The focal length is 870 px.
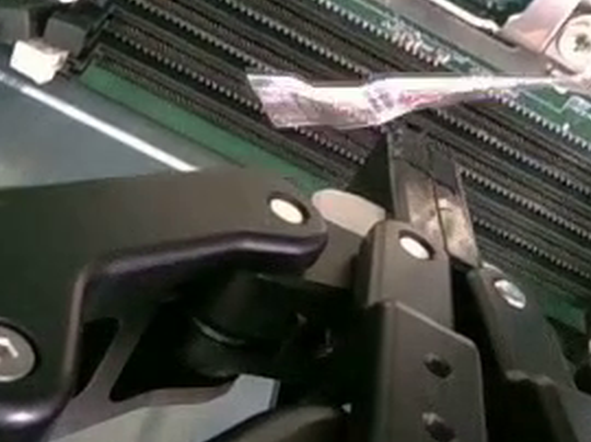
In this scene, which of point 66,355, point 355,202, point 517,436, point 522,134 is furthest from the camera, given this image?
point 522,134

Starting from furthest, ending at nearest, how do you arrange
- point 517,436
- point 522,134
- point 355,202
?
point 522,134, point 355,202, point 517,436

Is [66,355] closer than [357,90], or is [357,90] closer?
[66,355]

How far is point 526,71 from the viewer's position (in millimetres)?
176

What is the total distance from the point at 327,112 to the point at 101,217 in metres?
0.10

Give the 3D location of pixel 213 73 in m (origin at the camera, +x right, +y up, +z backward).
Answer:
(-0.017, 0.032, -0.187)

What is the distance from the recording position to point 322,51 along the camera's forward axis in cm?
18.2

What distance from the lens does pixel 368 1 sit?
174mm

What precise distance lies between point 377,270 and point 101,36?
99 mm

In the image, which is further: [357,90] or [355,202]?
[357,90]

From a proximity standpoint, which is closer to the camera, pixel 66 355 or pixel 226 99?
pixel 66 355

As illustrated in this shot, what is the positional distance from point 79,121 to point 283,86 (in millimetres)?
48

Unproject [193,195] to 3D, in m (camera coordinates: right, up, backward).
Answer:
(-0.013, 0.003, -0.108)

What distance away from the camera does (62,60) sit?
17.8 cm

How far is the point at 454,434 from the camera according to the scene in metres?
0.08

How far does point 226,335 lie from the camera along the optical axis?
0.361ft

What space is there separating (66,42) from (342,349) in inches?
3.89

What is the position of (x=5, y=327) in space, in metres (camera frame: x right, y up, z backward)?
(-0.025, -0.009, -0.076)

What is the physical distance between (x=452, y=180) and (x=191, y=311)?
0.209ft

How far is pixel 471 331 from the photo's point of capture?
4.60 inches

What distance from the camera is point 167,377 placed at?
108mm

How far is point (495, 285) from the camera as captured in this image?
4.99 inches
